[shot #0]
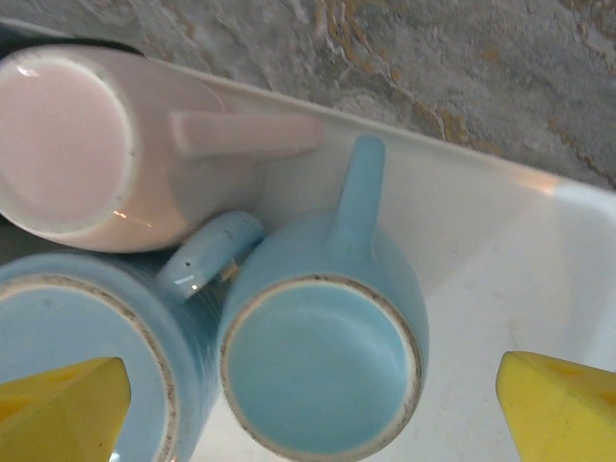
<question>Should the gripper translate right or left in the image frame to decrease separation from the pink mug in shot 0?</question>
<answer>Left</answer>
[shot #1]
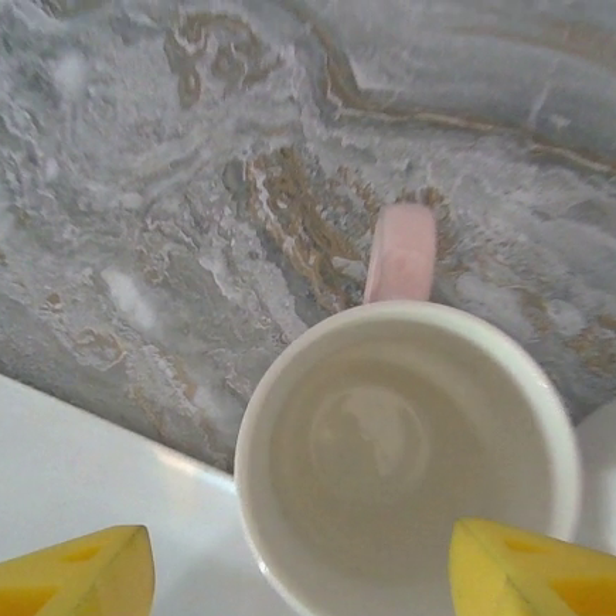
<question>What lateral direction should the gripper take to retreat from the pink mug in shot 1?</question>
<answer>Left</answer>
